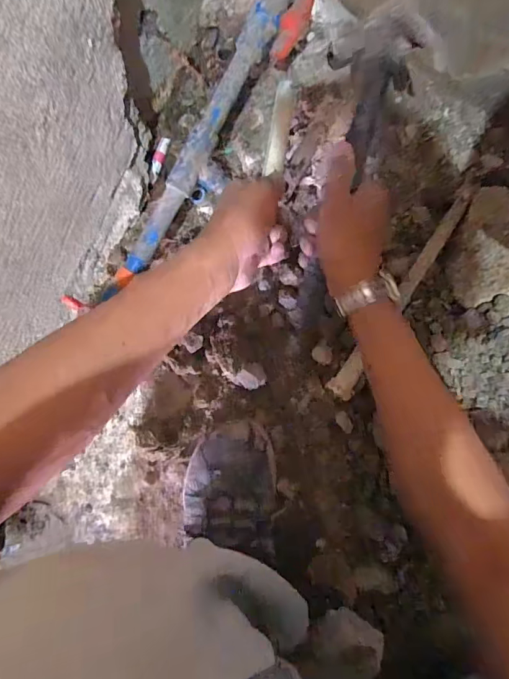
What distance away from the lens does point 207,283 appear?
1.131 ft

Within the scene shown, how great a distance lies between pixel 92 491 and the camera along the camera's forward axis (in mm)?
538

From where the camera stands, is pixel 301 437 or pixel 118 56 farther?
pixel 301 437

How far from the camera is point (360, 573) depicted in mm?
487

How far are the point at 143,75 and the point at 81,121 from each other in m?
0.124

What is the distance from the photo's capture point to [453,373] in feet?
1.492

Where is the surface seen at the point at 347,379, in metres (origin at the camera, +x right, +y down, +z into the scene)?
(0.105, 0.045, 0.467)

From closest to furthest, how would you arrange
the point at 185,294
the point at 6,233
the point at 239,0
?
the point at 185,294, the point at 6,233, the point at 239,0

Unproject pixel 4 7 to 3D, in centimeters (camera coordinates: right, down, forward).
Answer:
(-16.2, -21.5, 26.9)

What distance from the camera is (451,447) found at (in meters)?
0.332

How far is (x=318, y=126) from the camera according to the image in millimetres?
492

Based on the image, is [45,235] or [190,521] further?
[190,521]

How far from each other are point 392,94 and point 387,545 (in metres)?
0.515

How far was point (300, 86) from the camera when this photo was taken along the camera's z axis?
48.8 cm

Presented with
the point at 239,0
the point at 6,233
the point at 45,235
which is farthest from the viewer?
the point at 239,0

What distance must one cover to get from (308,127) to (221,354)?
0.949 ft

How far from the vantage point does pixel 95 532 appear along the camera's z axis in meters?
0.539

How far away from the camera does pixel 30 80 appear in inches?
12.32

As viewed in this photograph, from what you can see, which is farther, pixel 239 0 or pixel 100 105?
pixel 239 0

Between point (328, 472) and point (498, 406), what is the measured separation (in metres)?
0.204

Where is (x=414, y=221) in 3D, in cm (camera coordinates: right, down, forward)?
(19.2, -14.1, 49.8)

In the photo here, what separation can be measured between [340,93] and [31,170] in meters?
0.347

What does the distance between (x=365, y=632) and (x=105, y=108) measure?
611 millimetres
